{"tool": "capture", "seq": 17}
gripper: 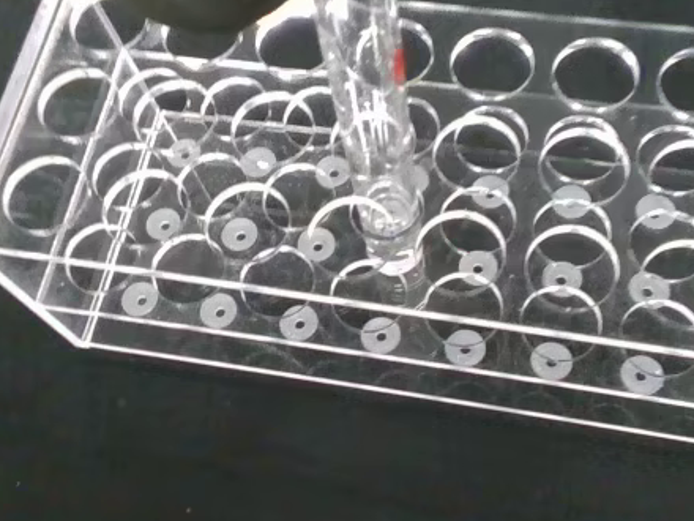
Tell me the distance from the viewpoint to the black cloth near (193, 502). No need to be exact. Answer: 26 cm
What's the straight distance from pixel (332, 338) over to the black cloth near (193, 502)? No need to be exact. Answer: 6 cm
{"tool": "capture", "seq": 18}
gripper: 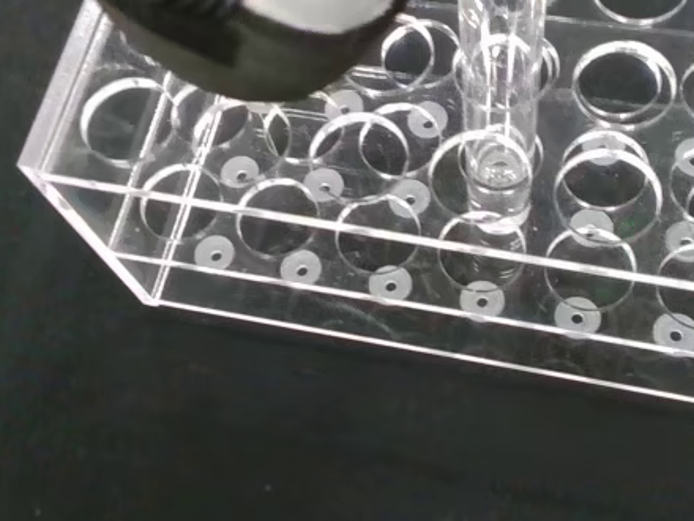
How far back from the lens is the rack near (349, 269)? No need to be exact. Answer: 25 cm
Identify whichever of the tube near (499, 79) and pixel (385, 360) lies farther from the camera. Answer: Pixel (385, 360)
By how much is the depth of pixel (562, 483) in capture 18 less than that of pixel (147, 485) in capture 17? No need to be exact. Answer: 4 cm
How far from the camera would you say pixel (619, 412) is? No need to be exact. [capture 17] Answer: 26 cm
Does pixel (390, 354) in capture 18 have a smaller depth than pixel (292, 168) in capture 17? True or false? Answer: True
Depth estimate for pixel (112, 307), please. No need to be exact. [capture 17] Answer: 28 cm
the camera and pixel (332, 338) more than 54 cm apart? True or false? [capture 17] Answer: False
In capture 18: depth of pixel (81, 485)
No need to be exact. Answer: 24 cm
